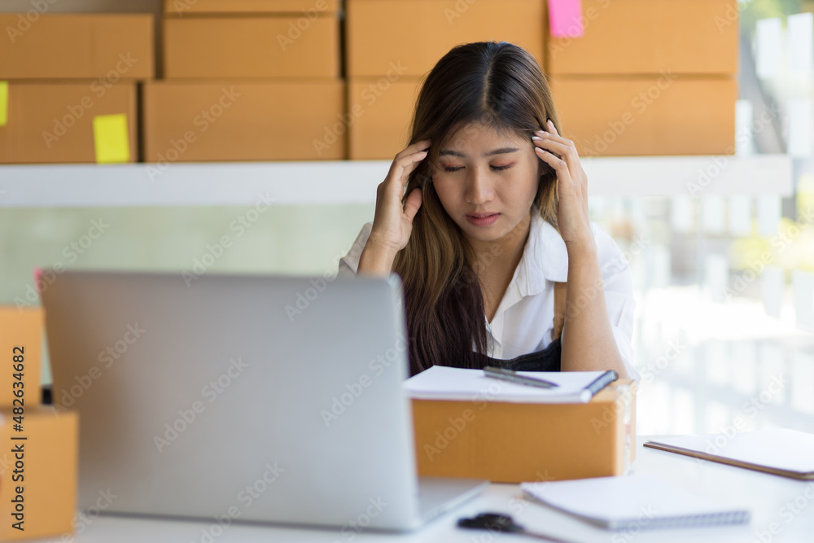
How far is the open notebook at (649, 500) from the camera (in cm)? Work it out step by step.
Edges: (522, 485), (750, 517)
True size ≈ 27.5 cm
Apparent size = √((750 - 522)² + (517 - 485)²) = 230 px
Focal length ≈ 1980 px
Distance = focal length × true size / apparent size = 1980 × 27.5 / 230 = 236.7 cm
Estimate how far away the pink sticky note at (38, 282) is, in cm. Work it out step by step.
Edges: (39, 268), (38, 292)
True size ≈ 2.9 cm
Apparent size = √((39 - 38)² + (292 - 268)²) = 24 px
Distance = focal length × true size / apparent size = 1980 × 2.9 / 24 = 239.2 cm
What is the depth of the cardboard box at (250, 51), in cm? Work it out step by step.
Edges: (163, 46), (339, 45)
True size ≈ 31.1 cm
Apparent size = √((339 - 163)² + (46 - 45)²) = 176 px
Distance = focal length × true size / apparent size = 1980 × 31.1 / 176 = 349.9 cm
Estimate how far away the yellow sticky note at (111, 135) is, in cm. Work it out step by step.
Edges: (110, 114), (110, 163)
True size ≈ 8.7 cm
Apparent size = 163 - 114 = 49 px
Distance = focal length × true size / apparent size = 1980 × 8.7 / 49 = 351.6 cm
